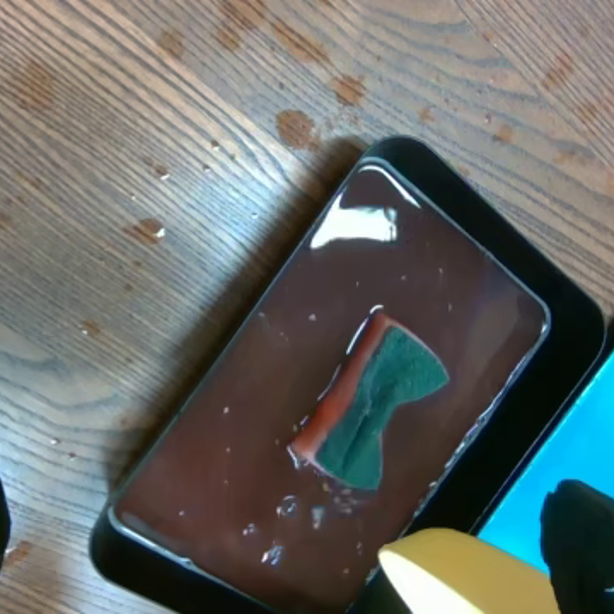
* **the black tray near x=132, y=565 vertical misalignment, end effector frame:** 19.1 cm down
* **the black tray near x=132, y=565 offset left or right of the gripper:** 8.0 cm left
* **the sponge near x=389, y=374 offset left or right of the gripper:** 6.3 cm right
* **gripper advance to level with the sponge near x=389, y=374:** 19.0 cm
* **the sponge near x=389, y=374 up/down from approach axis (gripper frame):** 9.6 cm down
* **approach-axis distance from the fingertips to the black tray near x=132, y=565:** 14.1 cm
